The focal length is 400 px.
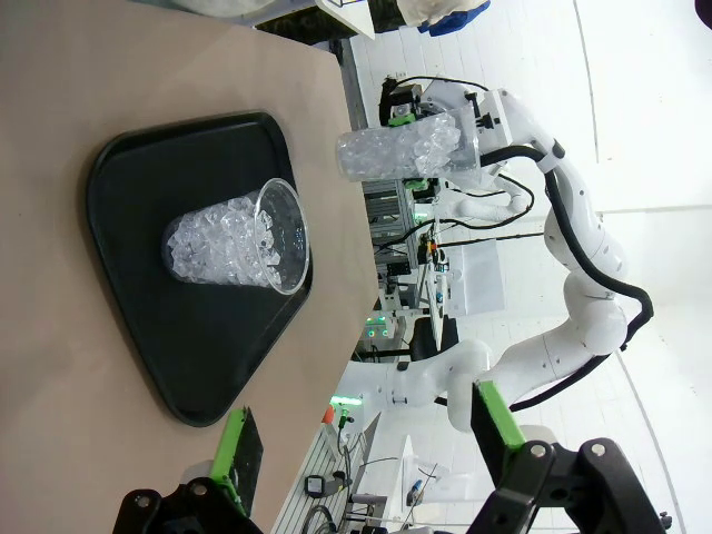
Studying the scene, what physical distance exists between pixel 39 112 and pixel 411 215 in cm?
229.2

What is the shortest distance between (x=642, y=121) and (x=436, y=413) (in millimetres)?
3624

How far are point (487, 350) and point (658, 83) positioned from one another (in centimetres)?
404.8

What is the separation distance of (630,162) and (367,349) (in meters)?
3.364

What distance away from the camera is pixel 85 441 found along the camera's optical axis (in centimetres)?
22.3

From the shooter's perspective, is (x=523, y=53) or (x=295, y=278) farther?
(x=523, y=53)

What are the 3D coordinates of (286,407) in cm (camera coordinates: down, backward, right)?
(16.1, -52.5, -10.7)

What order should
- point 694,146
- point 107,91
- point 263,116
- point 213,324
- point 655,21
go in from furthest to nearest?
point 694,146
point 655,21
point 263,116
point 213,324
point 107,91

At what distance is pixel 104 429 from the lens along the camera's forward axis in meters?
0.242

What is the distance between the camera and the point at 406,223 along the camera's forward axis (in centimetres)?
240.9

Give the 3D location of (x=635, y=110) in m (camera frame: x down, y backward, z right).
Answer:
(-1.845, -3.178, 2.794)

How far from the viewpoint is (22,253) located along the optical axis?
0.186 metres

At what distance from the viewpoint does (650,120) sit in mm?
3160

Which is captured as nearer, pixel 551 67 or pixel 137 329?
pixel 137 329

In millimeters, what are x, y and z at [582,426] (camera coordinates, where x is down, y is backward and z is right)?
(1217, -3068, 1934)

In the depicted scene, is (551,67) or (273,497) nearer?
(273,497)

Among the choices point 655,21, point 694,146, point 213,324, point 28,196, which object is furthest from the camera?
point 694,146

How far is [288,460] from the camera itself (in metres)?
0.516

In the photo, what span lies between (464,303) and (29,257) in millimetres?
2490

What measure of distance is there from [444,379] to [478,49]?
381.4 centimetres

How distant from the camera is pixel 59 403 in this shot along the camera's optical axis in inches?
8.16

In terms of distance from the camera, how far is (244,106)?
17.41 inches

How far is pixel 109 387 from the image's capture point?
25.4 cm
